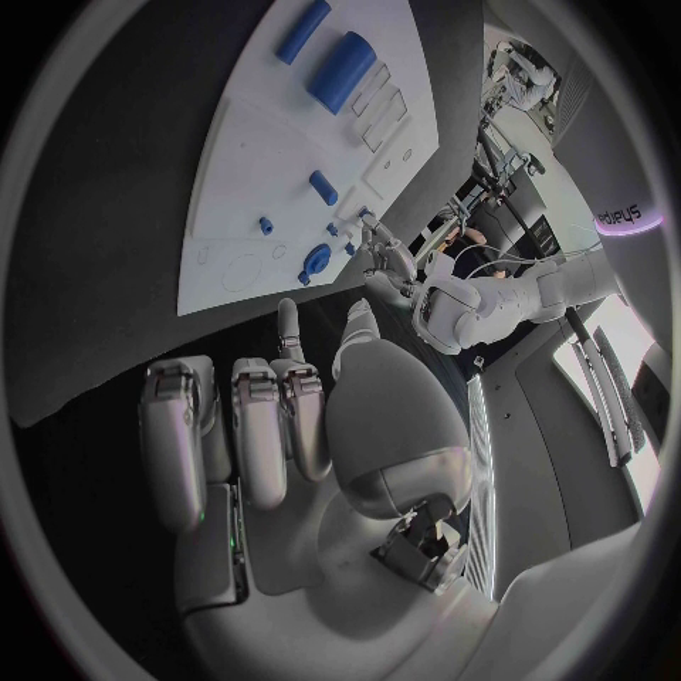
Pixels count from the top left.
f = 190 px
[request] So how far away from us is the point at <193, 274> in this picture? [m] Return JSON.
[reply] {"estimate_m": 0.183}
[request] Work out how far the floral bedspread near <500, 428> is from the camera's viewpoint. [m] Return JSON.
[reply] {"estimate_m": null}
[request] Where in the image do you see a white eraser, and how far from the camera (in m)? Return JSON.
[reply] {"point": null, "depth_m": null}
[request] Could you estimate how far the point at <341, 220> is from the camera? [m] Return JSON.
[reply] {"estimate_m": 0.315}
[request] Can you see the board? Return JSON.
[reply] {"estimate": true}
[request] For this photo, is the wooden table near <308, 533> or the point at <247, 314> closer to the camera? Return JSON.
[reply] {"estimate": null}
